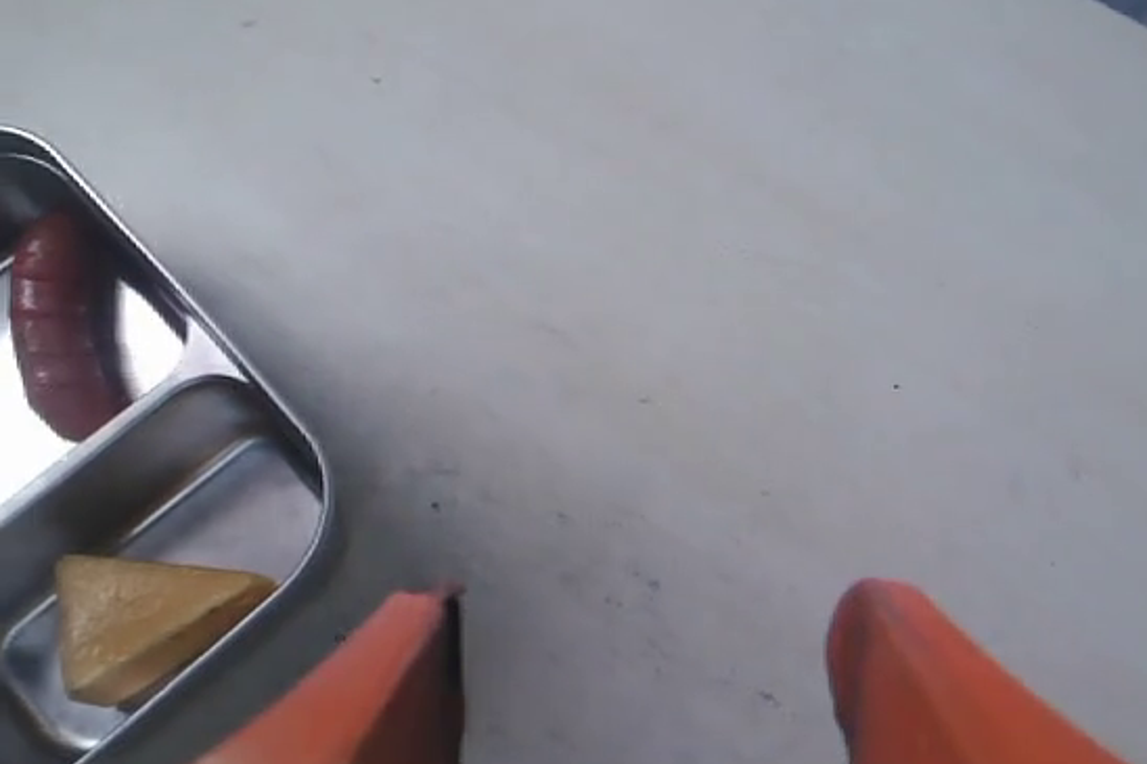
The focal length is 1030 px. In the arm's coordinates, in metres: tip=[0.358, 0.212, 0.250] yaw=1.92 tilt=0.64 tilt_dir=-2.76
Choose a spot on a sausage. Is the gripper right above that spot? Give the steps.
Sausage: pixel (63, 296)
Spot straight below the gripper: (663, 679)
Offset right in the picture ≈ -0.232 m
Offset up in the picture ≈ 0.139 m
Picture right, in the arm's axes = (cos(yaw), sin(yaw)) = (cos(1.92), sin(1.92)) = (-0.342, 0.940)
Picture up, in the arm's axes = (-sin(yaw), cos(yaw)) = (-0.940, -0.342)
Move = offset right × picture right + offset up × picture up = -0.232 × (-0.342, 0.940) + 0.139 × (-0.940, -0.342) = (-0.051, -0.266) m
Target = tip + move = (0.358, 0.212) + (-0.051, -0.266) = (0.307, -0.054) m
Length of the move = √((-0.051)² + (-0.266)²) = 0.271 m
Lined up (within 0.02 m)? 0.271 ≥ 0.02, so no
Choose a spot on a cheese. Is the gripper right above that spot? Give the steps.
Cheese: pixel (137, 620)
Spot straight below the gripper: (663, 679)
Offset right in the picture ≈ -0.175 m
Offset up in the picture ≈ 0.017 m
Picture right, in the arm's axes = (cos(yaw), sin(yaw)) = (cos(1.92), sin(1.92)) = (-0.342, 0.940)
Picture up, in the arm's axes = (-sin(yaw), cos(yaw)) = (-0.940, -0.342)
Move = offset right × picture right + offset up × picture up = -0.175 × (-0.342, 0.940) + 0.017 × (-0.940, -0.342) = (0.044, -0.170) m
Target = tip + move = (0.358, 0.212) + (0.044, -0.170) = (0.402, 0.042) m
Length of the move = √(0.044² + (-0.170)²) = 0.176 m
Lined up (within 0.02 m)? 0.176 ≥ 0.02, so no
